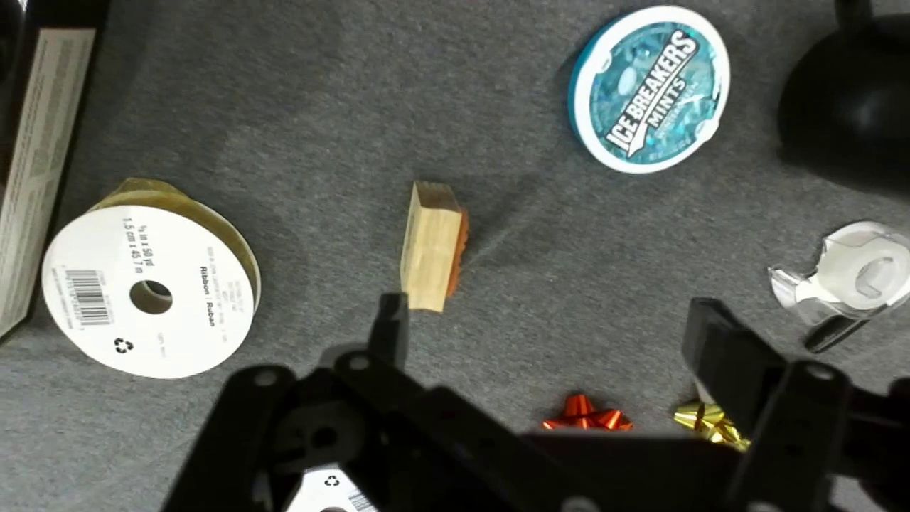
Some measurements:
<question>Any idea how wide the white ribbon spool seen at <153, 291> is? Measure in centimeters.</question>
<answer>Something like 10.3 centimeters.</answer>
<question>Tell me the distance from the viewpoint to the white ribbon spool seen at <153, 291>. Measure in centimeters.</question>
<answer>Maybe 27.2 centimeters.</answer>
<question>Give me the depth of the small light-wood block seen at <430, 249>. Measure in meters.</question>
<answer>I'd say 0.238 meters.</answer>
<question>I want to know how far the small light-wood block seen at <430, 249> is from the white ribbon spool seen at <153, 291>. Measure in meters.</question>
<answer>Best guess: 0.151 meters.</answer>
